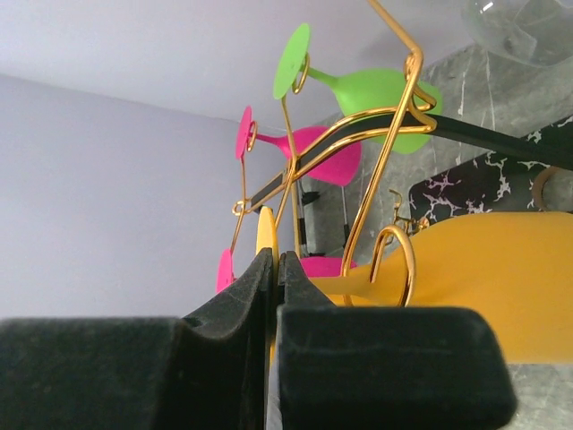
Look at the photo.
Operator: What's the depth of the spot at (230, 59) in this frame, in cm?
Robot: 60.1 cm
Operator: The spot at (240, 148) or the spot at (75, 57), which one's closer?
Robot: the spot at (240, 148)
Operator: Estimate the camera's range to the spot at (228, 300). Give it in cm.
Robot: 8.7 cm
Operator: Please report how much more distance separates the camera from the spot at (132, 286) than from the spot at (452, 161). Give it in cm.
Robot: 30.8 cm
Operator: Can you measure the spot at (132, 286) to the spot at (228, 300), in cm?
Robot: 81.2 cm
